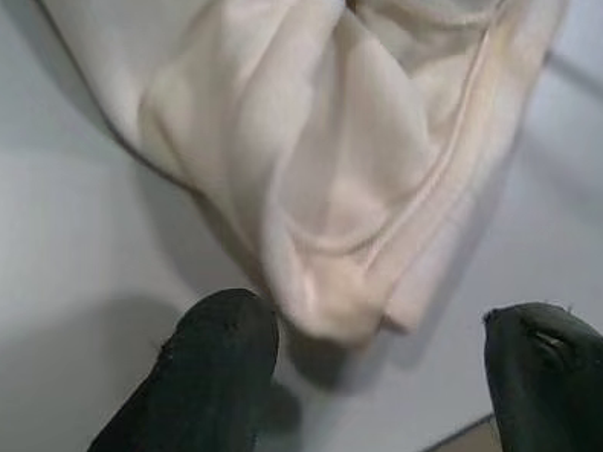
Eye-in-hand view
Looking at this photo, what's the depth of the spot at pixel x=321, y=74, in millimetres?
Answer:
131mm
How far away does the spot at pixel x=197, y=254 sit from the point where this was shot, in millimetres?
Answer:
130mm
Find the depth of the spot at pixel x=521, y=231. (in millimetres)
Answer:
160mm
I'm checking: the spot at pixel x=364, y=107 further than 300mm from the camera? Reply YES or NO.
Answer:
NO
Guess how far the spot at pixel x=45, y=403 is from the lens. (in millimetres)
Answer:
111mm
i need the depth for the spot at pixel x=251, y=98
(in millimetres)
Answer:
119mm
